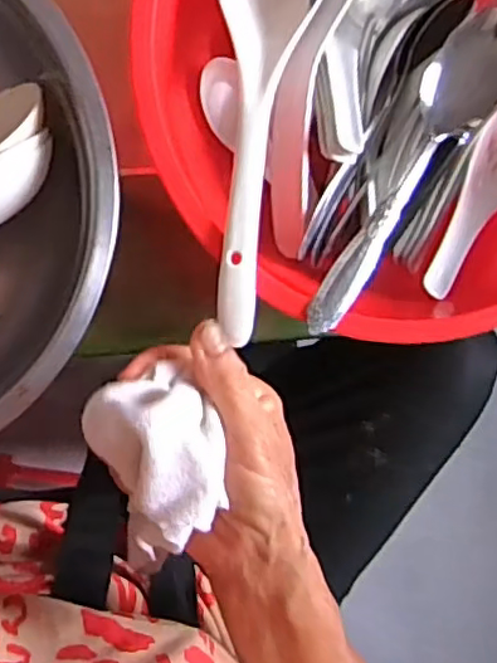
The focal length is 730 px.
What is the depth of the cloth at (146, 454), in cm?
30.5
